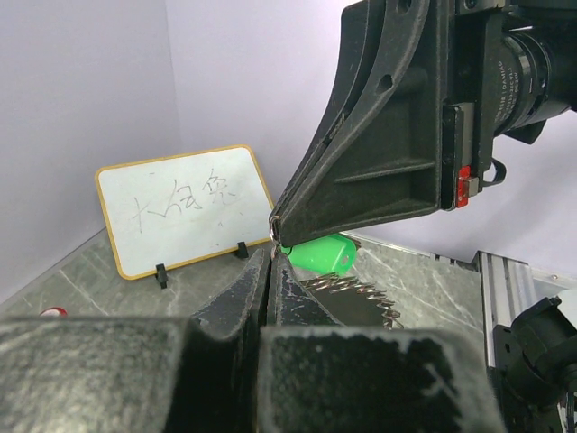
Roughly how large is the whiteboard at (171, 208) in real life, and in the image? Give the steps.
Actual size ≈ 29.8 cm
Edge pixels: (106, 226), (264, 185)
Size in the image = √((264 - 106)² + (226 - 185)²) = 163 px
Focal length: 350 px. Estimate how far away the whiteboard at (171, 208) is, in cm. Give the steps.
Distance = focal length × actual size / size in the image = 350 × 29.8 / 163 = 64.0 cm
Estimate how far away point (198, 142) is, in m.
0.845
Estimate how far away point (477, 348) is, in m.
0.534
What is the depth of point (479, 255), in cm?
71.7
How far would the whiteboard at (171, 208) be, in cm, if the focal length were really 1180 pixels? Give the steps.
Distance = focal length × actual size / size in the image = 1180 × 29.8 / 163 = 215.7 cm
